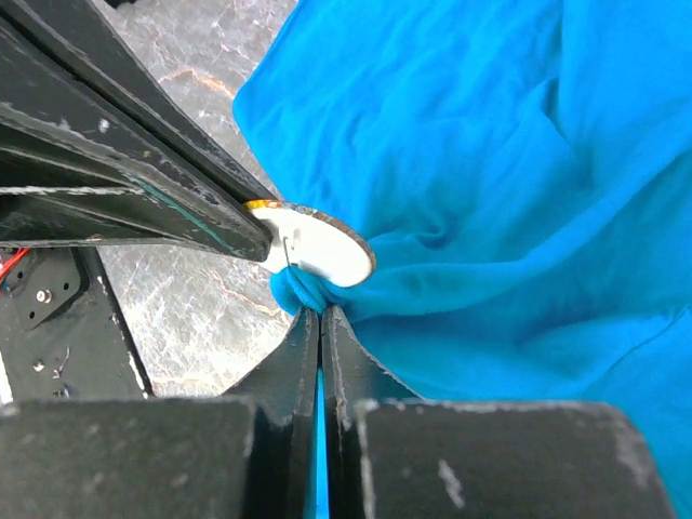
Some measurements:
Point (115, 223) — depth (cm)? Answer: 12.7
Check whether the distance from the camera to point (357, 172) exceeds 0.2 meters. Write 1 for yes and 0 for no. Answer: 1
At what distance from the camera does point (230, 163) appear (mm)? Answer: 117
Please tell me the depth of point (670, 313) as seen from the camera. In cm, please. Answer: 21.5
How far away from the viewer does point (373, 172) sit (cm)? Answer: 25.3
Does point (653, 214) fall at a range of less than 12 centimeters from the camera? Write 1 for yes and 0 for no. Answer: 0
